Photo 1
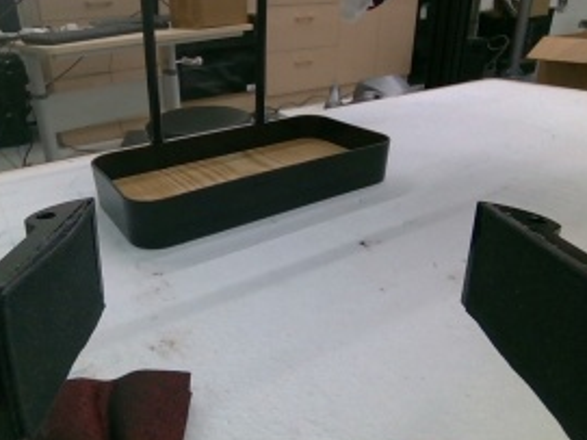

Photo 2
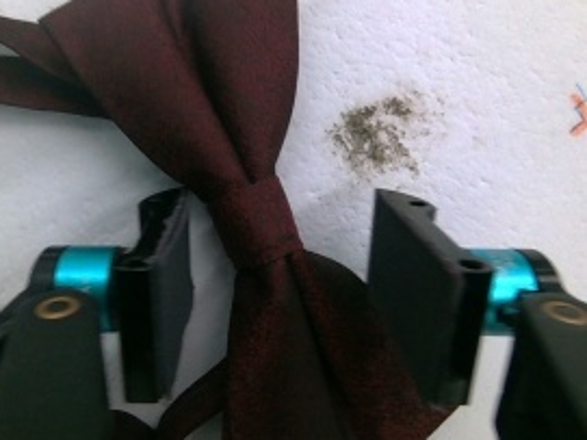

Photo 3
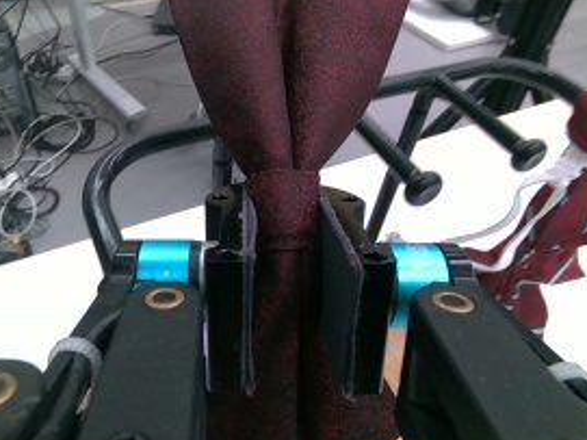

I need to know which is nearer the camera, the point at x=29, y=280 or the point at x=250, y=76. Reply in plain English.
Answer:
It's the point at x=250, y=76.
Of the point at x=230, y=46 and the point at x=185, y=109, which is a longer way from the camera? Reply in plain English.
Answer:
The point at x=185, y=109 sits farther back.
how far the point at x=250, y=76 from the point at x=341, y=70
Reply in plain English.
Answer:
That's roughly 19 millimetres.
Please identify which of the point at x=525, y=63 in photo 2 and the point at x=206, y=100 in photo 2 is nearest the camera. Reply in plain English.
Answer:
The point at x=206, y=100 in photo 2 is closer.
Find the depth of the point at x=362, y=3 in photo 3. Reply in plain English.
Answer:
The depth is 92 millimetres.
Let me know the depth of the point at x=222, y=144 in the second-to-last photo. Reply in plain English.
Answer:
Estimated at 89 millimetres.
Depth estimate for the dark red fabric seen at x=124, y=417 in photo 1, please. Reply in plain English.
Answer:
About 147 millimetres.
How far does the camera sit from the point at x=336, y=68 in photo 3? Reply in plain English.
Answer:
The point at x=336, y=68 in photo 3 sits about 93 millimetres away.
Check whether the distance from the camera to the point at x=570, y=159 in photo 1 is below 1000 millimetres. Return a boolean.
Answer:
True
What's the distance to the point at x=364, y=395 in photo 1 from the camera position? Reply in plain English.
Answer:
It's 174 millimetres away.
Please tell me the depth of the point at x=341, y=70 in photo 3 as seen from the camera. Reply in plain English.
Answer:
I'd say 94 millimetres.
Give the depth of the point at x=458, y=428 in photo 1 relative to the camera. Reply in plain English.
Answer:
Its depth is about 164 millimetres.
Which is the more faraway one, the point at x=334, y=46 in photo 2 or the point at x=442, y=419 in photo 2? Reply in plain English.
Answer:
My answer is the point at x=334, y=46 in photo 2.
